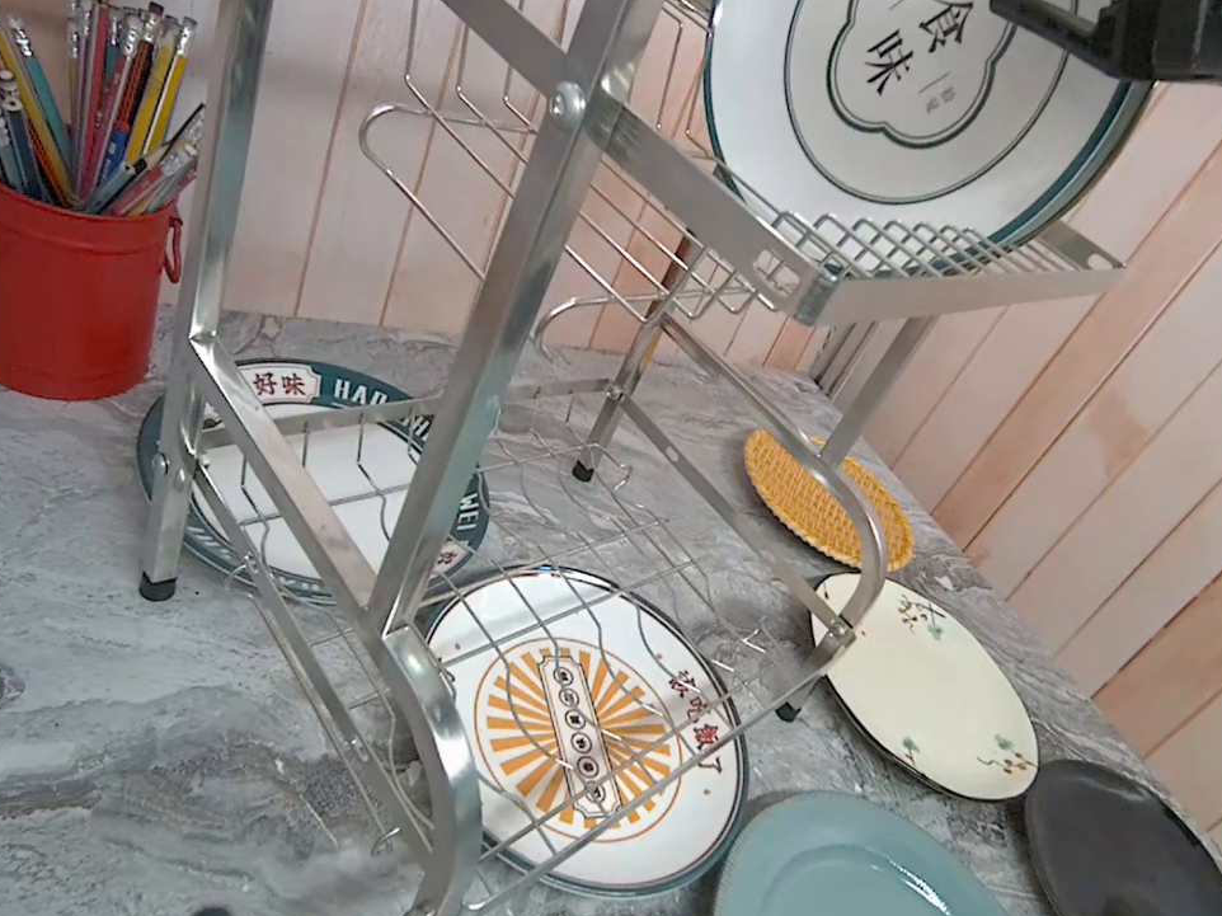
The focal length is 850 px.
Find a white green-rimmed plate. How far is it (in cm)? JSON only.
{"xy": [595, 701], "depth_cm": 50.3}
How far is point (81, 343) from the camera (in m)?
0.479
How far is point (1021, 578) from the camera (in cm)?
90.1
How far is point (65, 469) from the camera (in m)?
0.460
